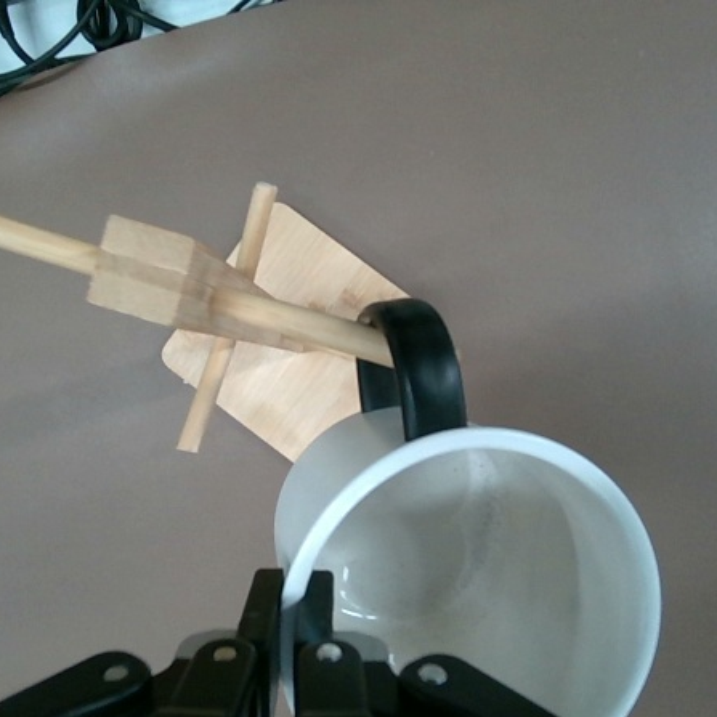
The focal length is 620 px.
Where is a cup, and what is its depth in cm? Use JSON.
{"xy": [483, 546], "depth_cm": 22.5}
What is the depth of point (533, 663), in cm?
19.2
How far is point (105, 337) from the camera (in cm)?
51.8
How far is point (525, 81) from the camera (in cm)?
48.8
